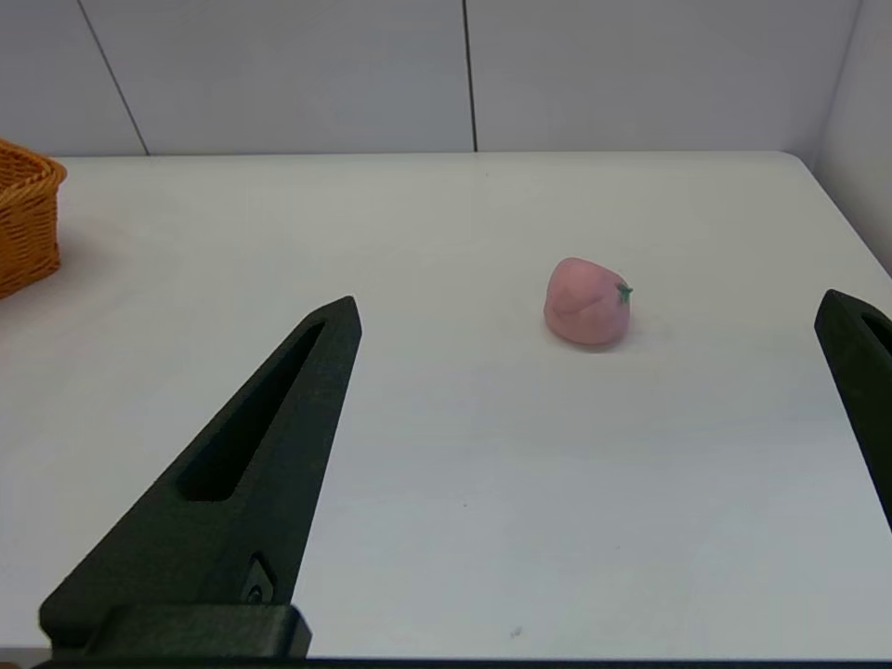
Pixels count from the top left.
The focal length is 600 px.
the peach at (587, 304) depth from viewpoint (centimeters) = 37.5
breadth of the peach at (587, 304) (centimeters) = 5.5
